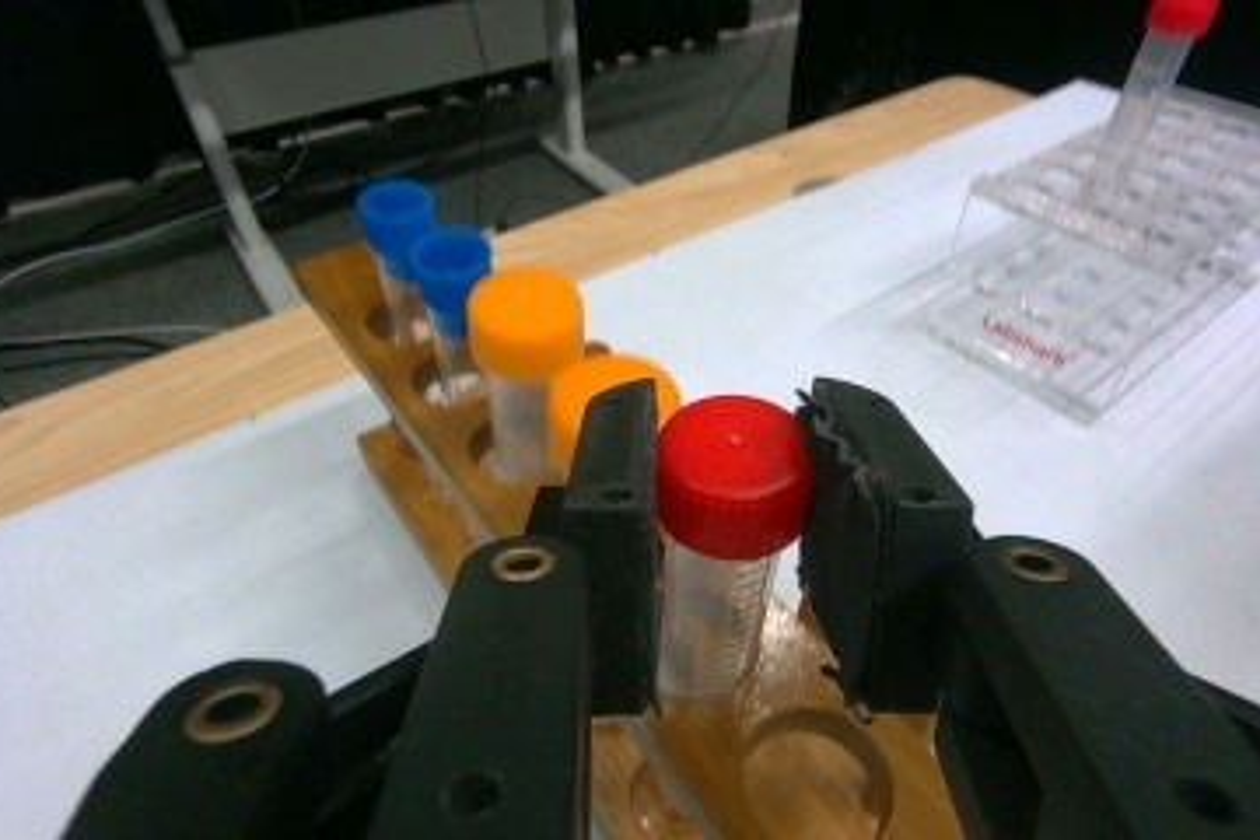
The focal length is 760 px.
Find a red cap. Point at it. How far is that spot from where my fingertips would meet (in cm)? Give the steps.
Where the fingertips would meet: at (726, 471), depth ≈ 11.4 cm
Red cap: at (729, 446), depth ≈ 9.1 cm
Ahead = object depth - fingertip depth = 9.1 - 11.4 = -2.3 cm
Right of the fingertips ≈ -0.1 cm
Down from the fingertips ≈ -0.4 cm
Straight-line distance = √(ahead² + right² + down²) = √((-2.3)² + (-0.1)² + (-0.4)²) = 2.3 cm
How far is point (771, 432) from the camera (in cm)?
9.3
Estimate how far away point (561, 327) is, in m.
0.135
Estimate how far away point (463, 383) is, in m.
0.179
